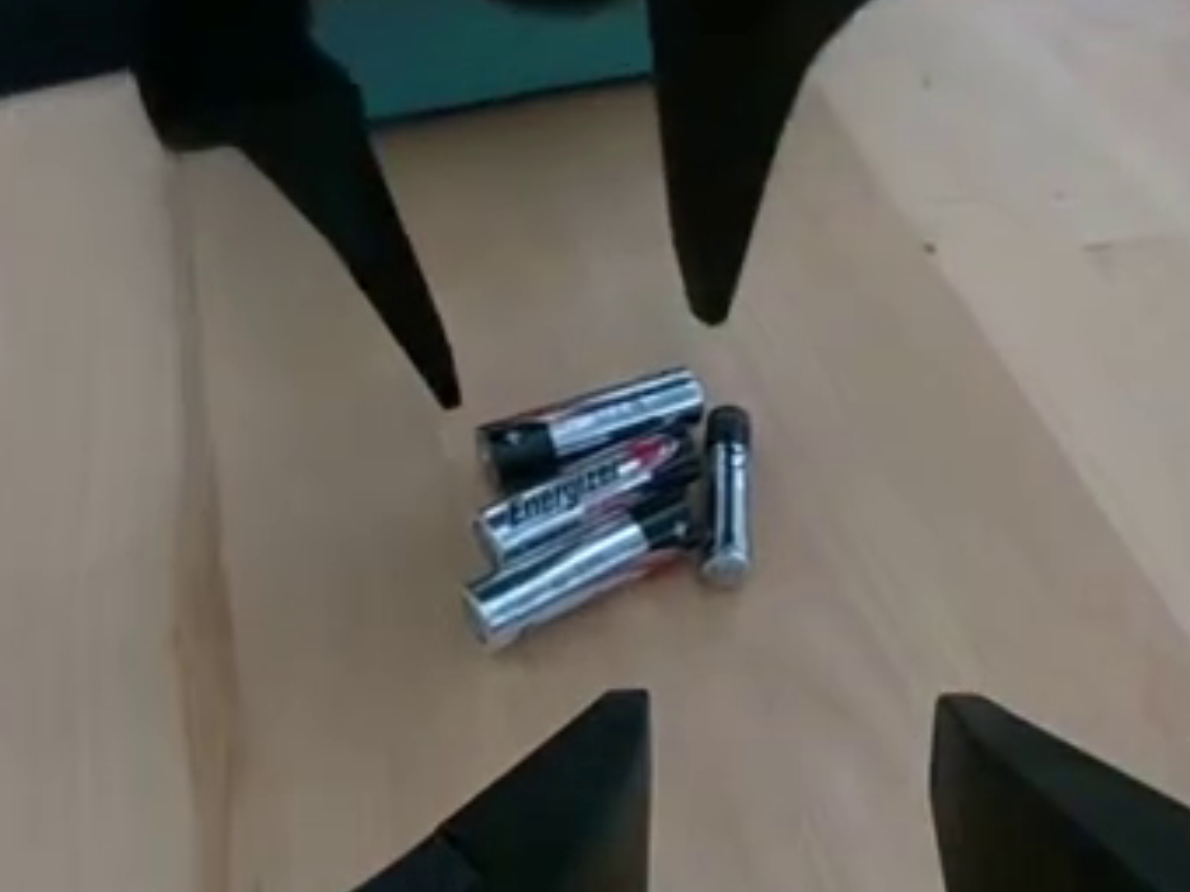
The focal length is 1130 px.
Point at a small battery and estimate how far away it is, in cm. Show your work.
Position in the image: (540, 439)
Edges: (485, 463), (701, 391)
Size in pixels = √((701 - 485)² + (463 - 391)²) = 228 px
True size ≈ 5.0 cm
Distance from the camera = focal length × true size / size in pixels = 1130 × 5.0 / 228 = 24.8 cm
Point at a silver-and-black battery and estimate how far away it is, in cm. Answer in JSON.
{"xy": [729, 557], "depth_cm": 23.0}
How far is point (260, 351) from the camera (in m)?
0.261
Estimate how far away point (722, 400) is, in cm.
26.8
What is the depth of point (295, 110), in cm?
16.8
